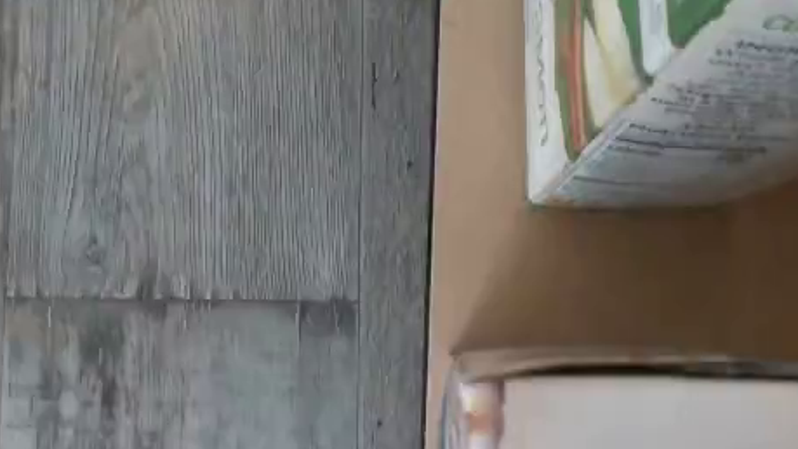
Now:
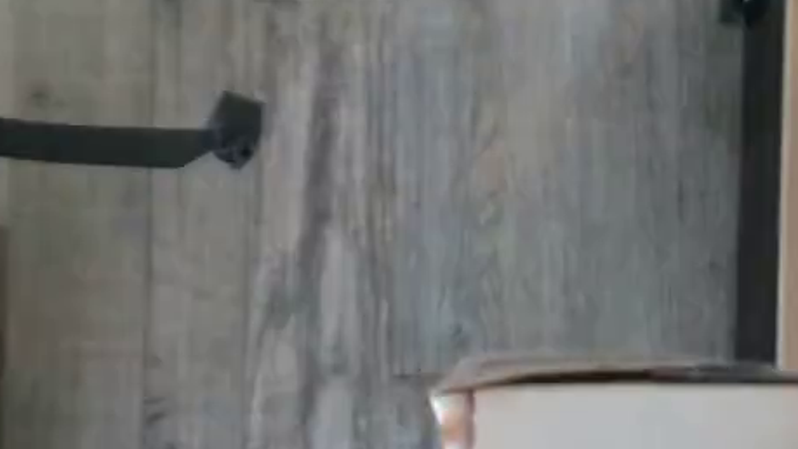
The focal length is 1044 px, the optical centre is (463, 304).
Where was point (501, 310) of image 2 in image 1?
[148, 217]
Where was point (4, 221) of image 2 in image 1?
out of view
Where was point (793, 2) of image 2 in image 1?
out of view
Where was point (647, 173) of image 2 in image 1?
[334, 50]
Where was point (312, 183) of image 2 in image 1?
out of view
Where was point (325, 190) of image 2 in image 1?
out of view
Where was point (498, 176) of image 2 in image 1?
[147, 50]
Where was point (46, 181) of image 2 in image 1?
out of view
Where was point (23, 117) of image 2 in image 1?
out of view
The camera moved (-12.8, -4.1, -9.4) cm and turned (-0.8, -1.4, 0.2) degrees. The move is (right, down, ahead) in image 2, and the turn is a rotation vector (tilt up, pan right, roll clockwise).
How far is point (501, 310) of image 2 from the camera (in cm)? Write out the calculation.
In image 1: (148, 217)
Lens distortion: small
Corrected for the turn = (148, 217) rotated by (0.8, 1.4, -0.2) degrees = (175, 204)
Parallax in x = 175 − 501 = -326 px
Pixels from centre = 175 − 463 = -288 px
Depth = (focal length × move right − pixels from centre × move ahead) / parallax = (1044 × (-12.8) − (-288) × (-9.4)) / (-326) = (-13363.2 − 2707.2) / (-326) = -16070.4 / (-326) = 49.3 cm
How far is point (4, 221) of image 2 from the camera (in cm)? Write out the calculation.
In image 1: out of view, so can't triangulate
Depth ≈ 50.3 cm
